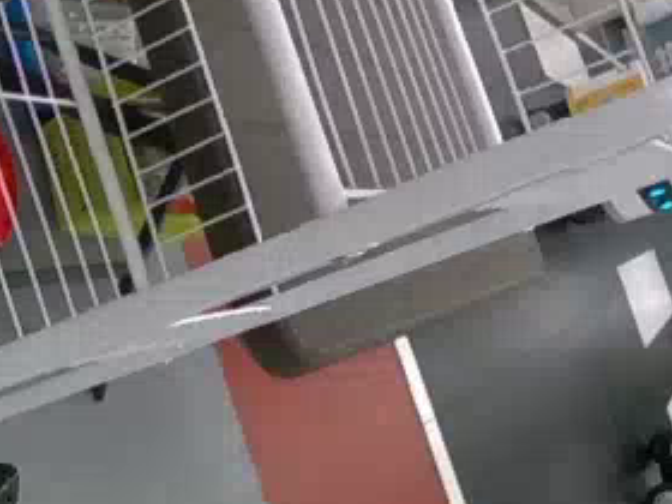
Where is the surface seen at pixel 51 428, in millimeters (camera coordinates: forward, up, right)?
(1487, -272, -436)

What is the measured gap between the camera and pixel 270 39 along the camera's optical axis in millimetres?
333

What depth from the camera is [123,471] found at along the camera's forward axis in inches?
62.95

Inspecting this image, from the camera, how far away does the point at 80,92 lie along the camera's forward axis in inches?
26.52

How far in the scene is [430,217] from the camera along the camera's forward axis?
1.029ft

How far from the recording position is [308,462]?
214.3 centimetres

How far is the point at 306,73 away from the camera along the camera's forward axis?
0.355 m

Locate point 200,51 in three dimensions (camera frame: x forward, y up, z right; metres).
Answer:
(0.632, 0.134, -0.090)

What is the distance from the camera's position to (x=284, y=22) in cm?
33.7

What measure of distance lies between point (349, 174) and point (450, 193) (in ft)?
0.203

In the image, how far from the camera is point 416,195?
312mm

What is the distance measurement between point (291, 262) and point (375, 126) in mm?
95

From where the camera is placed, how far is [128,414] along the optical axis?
5.437 ft

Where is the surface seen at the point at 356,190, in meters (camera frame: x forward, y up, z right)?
(0.353, 0.023, 0.008)
